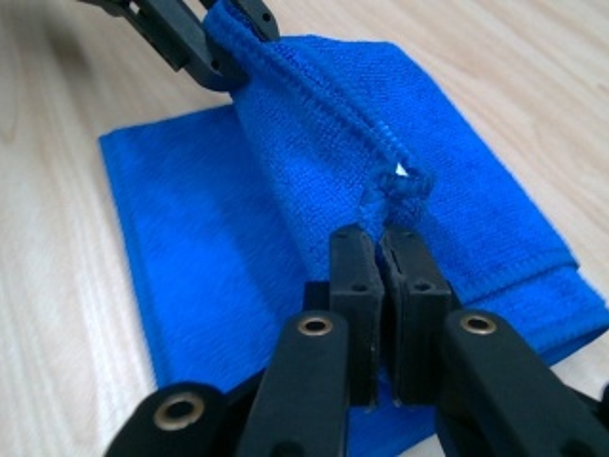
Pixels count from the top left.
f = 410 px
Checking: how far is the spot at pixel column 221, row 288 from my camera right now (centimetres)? The camera is 15 centimetres from the spot at pixel column 221, row 288.
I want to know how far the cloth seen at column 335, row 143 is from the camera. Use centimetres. The cloth seen at column 335, row 143 sits about 12 centimetres away.
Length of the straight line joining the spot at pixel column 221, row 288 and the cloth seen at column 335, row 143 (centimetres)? Around 7 centimetres.
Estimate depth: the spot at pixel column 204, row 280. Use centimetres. It's about 15 centimetres away.
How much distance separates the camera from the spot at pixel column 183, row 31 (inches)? It's about 6 inches away.
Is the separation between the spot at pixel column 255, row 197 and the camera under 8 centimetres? no
